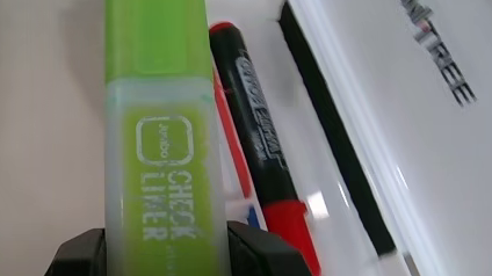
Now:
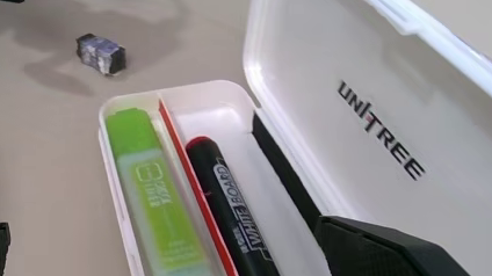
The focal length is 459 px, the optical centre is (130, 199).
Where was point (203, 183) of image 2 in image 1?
[224, 78]
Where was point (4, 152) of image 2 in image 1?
[0, 18]
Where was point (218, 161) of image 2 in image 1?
[242, 54]
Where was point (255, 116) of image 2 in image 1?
[286, 3]
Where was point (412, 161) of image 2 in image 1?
[463, 85]
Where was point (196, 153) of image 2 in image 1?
[218, 41]
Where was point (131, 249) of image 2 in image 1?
hidden
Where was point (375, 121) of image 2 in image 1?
[431, 31]
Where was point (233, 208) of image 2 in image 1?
[254, 109]
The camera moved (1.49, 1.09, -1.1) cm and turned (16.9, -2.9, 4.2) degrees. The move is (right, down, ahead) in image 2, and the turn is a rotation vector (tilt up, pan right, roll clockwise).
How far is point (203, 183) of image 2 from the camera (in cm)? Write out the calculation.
Same point in image 1: (224, 78)
Lens distortion: small
With the camera's turn undone = (224, 78) rotated by (-16.9, 2.9, -4.2) degrees = (241, 208)
Parallax in x = 241 - 203 = 38 px
Pixels from centre = 241 - 130 = 111 px
Depth = (focal length * move right - pixels from centre * move ahead) / parallax = (459 * 1.49 - 111 * (-1.1)) / 38 = (683.91 - (-122.1)) / 38 = 806.01 / 38 = 21.2 cm
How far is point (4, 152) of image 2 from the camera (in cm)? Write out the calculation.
Same point in image 1: (0, 18)
Lens distortion: small
With the camera's turn undone = (0, 18) rotated by (-16.9, 2.9, -4.2) degrees = (25, 171)
Parallax in x = 25 - 4 = 21 px
Pixels from centre = 25 - 130 = -105 px
Depth = (focal length * move right - pixels from centre * move ahead) / parallax = (459 * 1.49 - (-105) * (-1.1)) / 21 = (683.91 - 115.5) / 21 = 568.41 / 21 = 27.1 cm
